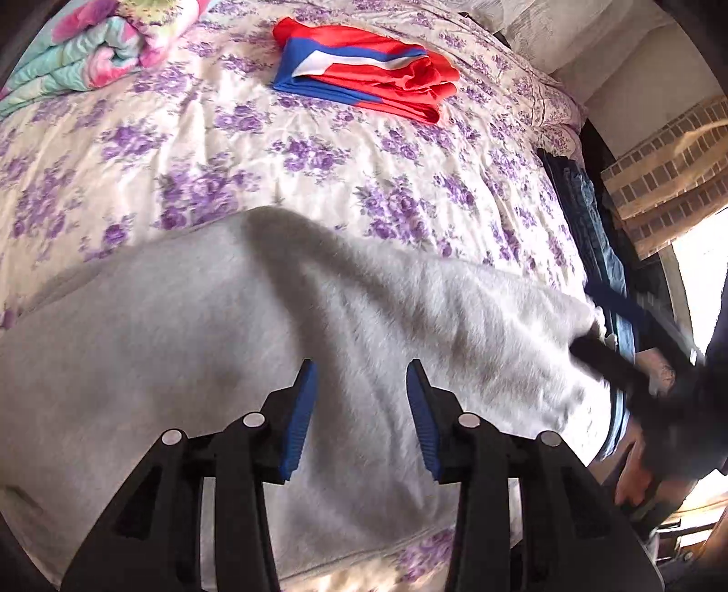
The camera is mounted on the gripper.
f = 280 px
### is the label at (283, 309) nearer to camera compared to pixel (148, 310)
I can't find the label in this picture.

